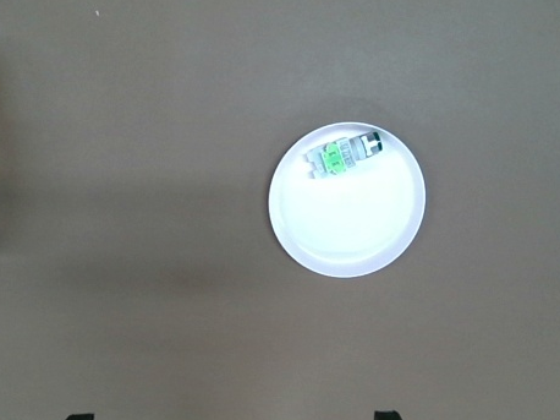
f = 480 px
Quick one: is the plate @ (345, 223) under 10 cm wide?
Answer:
No.
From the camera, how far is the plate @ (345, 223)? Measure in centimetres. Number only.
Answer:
57.8
